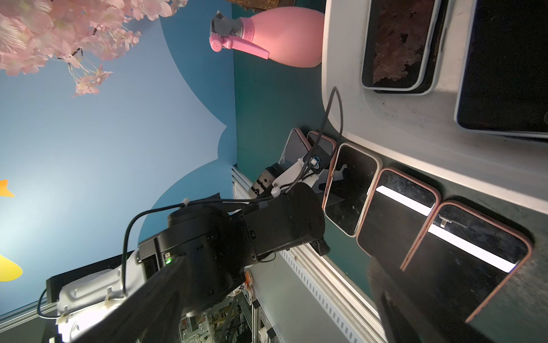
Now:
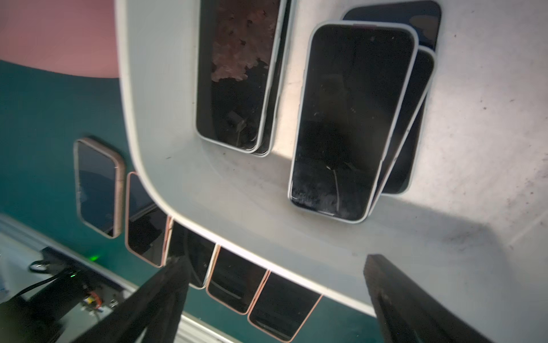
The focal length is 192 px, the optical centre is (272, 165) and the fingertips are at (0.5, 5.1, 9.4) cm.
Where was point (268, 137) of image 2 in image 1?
[431, 73]
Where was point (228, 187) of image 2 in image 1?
[387, 123]
